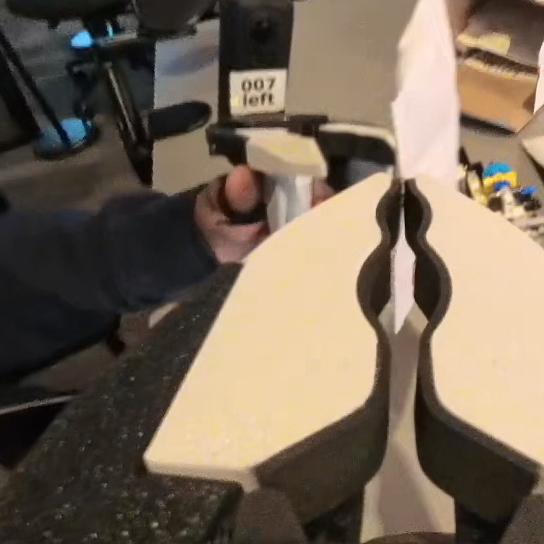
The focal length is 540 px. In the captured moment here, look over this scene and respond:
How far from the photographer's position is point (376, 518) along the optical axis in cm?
30.9

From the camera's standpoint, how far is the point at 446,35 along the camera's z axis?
13.9 centimetres

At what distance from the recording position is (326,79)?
2.059 ft

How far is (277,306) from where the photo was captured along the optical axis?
0.296ft

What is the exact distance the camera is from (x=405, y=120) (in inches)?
5.12

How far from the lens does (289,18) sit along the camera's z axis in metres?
0.344

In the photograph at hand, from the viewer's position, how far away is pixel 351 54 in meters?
0.650
